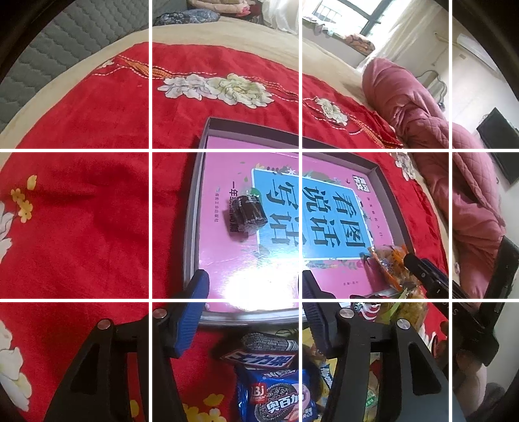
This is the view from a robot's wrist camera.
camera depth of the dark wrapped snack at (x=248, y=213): 174 millimetres.
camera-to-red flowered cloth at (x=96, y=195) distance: 153 millimetres.
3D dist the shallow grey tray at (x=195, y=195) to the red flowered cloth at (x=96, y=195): 107 millimetres.
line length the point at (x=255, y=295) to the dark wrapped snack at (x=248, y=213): 72 millimetres.
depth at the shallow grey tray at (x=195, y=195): 165 millimetres.
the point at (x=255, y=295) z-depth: 166 millimetres.
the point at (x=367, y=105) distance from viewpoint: 619 millimetres.
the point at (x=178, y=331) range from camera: 66 millimetres.
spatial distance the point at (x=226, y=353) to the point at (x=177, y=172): 174 millimetres.
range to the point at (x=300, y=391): 119 millimetres.
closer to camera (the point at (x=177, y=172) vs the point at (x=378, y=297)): The point at (x=378, y=297).
